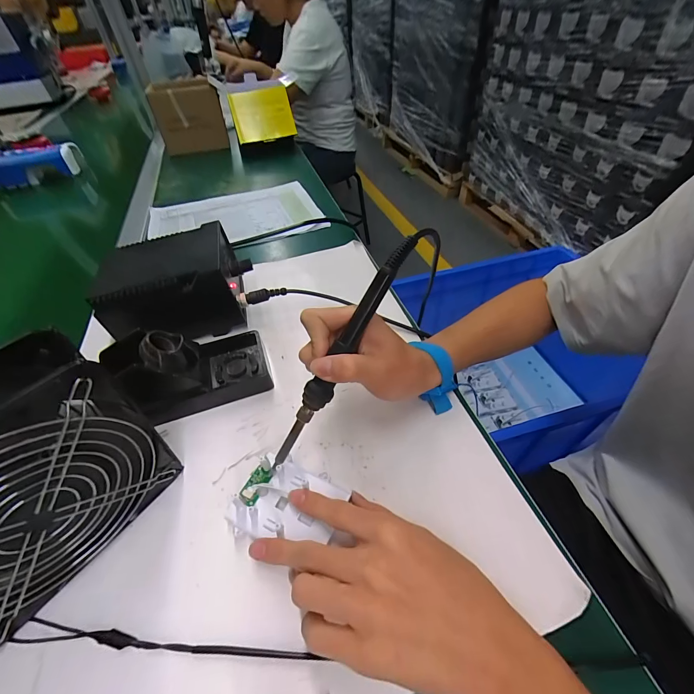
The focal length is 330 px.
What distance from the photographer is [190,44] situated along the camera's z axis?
1068 millimetres

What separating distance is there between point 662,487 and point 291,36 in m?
1.179

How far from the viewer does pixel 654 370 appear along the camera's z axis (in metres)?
0.293

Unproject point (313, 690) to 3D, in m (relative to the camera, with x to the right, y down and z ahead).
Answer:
(-0.020, 0.204, 0.195)

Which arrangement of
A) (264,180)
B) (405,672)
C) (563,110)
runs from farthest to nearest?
(563,110)
(264,180)
(405,672)

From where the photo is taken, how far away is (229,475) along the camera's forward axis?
285 mm

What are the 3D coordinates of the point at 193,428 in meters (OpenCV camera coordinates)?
(-0.147, 0.078, 0.316)

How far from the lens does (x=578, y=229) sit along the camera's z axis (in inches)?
48.53

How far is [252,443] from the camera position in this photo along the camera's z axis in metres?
0.305

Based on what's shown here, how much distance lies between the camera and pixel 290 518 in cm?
25.2

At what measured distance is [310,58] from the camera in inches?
37.11

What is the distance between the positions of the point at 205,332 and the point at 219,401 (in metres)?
0.105

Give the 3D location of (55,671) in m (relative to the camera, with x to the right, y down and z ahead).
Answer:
(-0.177, 0.198, 0.200)

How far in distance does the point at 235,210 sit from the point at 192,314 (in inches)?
13.41

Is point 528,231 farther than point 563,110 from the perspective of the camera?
Yes

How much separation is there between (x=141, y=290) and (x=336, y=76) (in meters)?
1.072

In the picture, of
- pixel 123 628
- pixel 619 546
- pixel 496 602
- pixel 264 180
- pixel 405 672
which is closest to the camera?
pixel 405 672

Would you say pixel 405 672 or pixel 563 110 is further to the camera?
pixel 563 110

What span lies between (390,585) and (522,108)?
5.461 feet

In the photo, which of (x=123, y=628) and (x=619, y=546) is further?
(x=619, y=546)

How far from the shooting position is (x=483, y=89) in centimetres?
146.6

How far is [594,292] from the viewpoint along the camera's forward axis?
32.2 centimetres

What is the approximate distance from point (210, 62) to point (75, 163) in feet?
2.502
